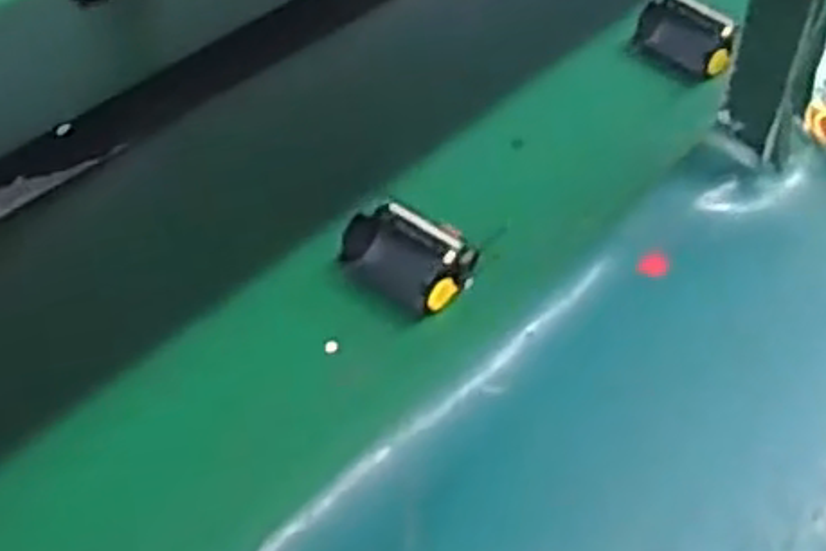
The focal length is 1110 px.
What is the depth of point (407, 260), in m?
0.653
